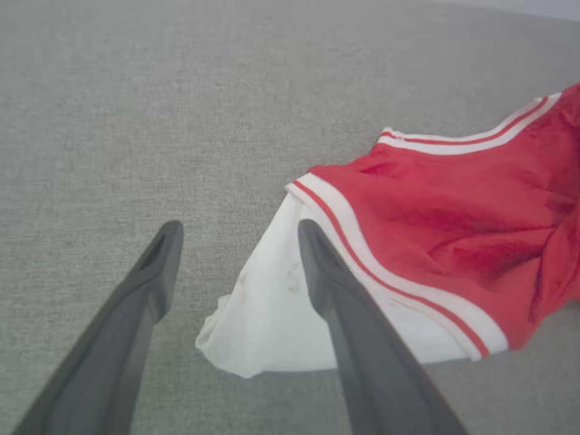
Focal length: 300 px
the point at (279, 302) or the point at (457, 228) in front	The point at (279, 302).
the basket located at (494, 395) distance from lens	Not in frame.
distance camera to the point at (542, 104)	9.4 in.
